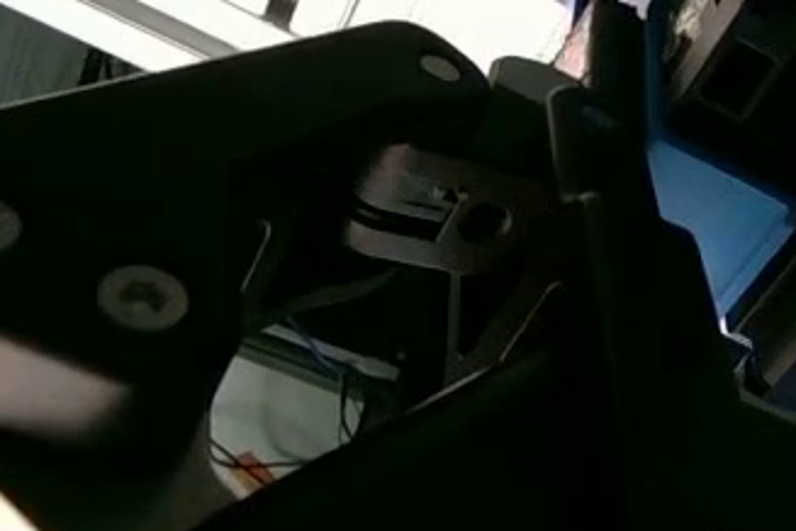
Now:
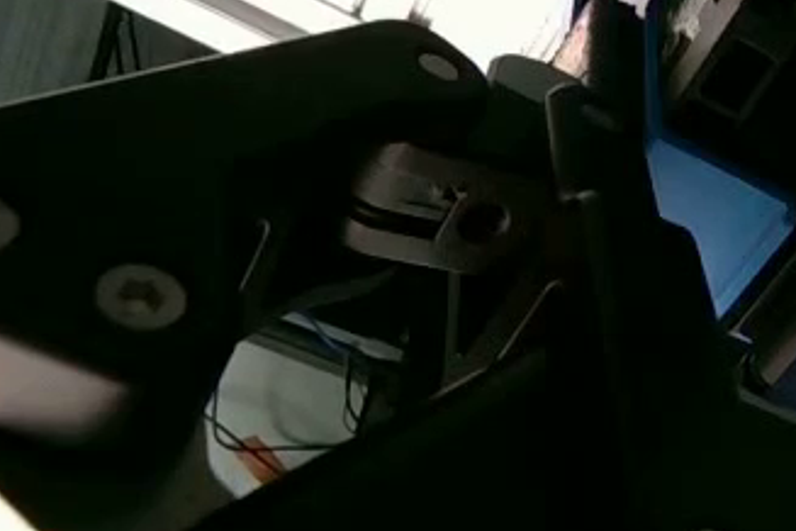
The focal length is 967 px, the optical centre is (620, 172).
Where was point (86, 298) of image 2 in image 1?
on the gripper
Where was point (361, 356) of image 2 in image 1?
[356, 374]
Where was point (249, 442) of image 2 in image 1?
[243, 458]
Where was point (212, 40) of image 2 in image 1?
hidden
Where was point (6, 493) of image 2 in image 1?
on the gripper
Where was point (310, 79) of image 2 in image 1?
on the gripper
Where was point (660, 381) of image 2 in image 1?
on the gripper
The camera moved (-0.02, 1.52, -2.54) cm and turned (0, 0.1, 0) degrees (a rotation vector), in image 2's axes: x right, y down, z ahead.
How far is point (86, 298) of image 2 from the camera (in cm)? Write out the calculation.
Match in image 1: it moves with the camera, so can't triangulate
Depth ≈ 6.7 cm
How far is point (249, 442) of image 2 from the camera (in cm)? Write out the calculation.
Match in image 1: (243, 458)
Lens distortion: small
Corrected for the turn = (243, 458) rotated by (0, -0.1, 0) degrees = (241, 458)
Parallax in y = 458 - 442 = 16 px
Pixels from centre = 458 - 172 = 286 px
Depth = (focal length × move down - pixels from centre × move ahead) / parallax = (967 × 1.52 - 286 × (-2.54)) / 16 = (1469.84 - (-726.44)) / 16 = 2196.28 / 16 = 137.3 cm
